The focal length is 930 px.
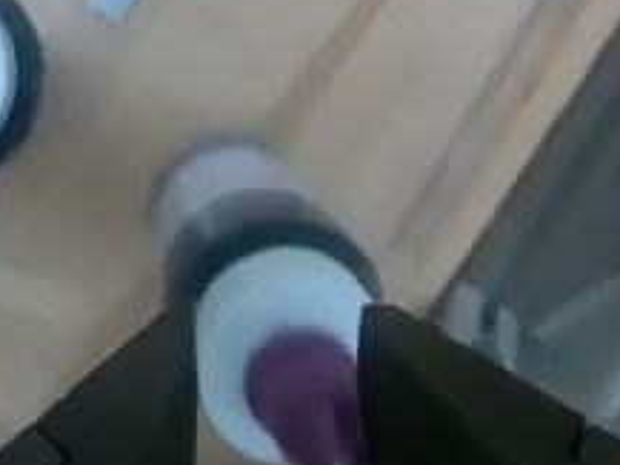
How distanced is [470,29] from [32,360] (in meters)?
0.135

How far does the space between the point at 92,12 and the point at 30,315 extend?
0.073m

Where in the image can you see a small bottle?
(270, 306)

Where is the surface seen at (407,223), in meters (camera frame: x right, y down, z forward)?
(0.024, -0.002, 0.238)

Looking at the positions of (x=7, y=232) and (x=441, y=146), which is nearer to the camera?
(x=7, y=232)

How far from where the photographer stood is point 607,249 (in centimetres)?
25.4

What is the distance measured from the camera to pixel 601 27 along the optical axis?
0.802 feet

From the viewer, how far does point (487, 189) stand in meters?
0.242

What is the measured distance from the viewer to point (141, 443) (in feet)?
0.230

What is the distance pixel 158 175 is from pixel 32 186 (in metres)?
0.030

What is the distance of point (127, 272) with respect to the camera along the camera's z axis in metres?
0.220

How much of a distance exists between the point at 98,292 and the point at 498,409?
0.505ft

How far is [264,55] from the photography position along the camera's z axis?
0.222 metres

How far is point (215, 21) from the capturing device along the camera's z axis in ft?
0.713

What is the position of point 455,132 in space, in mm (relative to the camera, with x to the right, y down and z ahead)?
(36, -25, 238)

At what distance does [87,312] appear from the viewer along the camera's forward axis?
21.9cm

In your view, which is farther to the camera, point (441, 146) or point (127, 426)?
point (441, 146)

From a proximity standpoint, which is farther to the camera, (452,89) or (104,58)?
(452,89)
